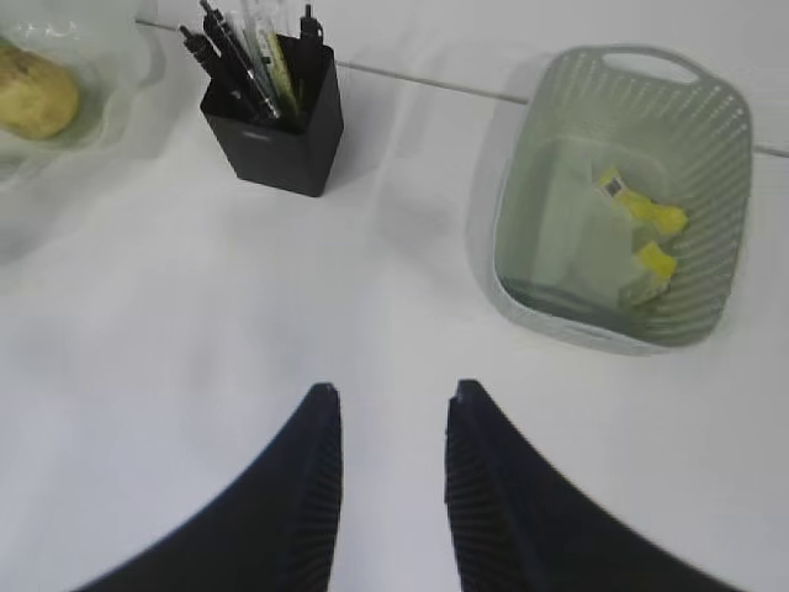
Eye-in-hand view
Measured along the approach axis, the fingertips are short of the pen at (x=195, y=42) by 32.3 cm.
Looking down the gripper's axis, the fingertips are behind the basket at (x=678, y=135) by 37.0 cm.
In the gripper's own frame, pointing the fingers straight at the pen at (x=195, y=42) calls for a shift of 12.0 cm to the left and 4.6 cm up.
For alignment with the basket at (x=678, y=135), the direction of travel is right.
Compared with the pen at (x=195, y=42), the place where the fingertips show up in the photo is lower.
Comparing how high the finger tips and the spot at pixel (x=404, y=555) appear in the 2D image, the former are higher.
